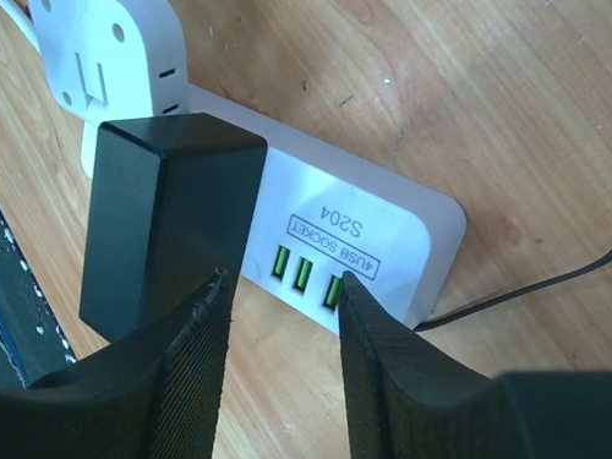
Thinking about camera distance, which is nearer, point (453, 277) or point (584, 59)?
point (584, 59)

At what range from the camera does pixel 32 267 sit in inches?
13.09

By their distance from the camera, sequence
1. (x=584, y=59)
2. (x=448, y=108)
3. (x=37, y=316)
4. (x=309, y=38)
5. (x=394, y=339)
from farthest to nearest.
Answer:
(x=37, y=316)
(x=309, y=38)
(x=448, y=108)
(x=584, y=59)
(x=394, y=339)

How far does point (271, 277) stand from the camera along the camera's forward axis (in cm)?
18.3

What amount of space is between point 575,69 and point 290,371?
0.16 m

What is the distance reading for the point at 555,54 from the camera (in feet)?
0.48

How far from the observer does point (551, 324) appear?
0.16 m

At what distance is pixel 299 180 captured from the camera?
0.17m

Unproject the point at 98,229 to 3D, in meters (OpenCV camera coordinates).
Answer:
(-0.063, 0.000, 0.159)

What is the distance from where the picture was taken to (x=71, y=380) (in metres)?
0.07

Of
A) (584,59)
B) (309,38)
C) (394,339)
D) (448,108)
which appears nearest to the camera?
(394,339)

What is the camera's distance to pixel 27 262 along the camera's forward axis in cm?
33.4

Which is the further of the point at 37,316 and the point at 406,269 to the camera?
the point at 37,316

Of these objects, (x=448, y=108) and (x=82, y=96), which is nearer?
(x=448, y=108)

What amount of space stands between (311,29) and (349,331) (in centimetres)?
12.8

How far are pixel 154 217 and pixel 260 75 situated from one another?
8.6cm

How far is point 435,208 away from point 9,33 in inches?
10.74

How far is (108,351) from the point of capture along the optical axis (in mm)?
89

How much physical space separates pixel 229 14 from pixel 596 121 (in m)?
0.14

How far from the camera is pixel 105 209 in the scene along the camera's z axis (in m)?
0.15

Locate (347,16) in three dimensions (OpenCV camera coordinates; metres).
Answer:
(0.014, -0.074, 0.180)

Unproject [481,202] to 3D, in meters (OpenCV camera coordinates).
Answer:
(0.056, -0.009, 0.168)

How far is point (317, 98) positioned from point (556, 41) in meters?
0.08
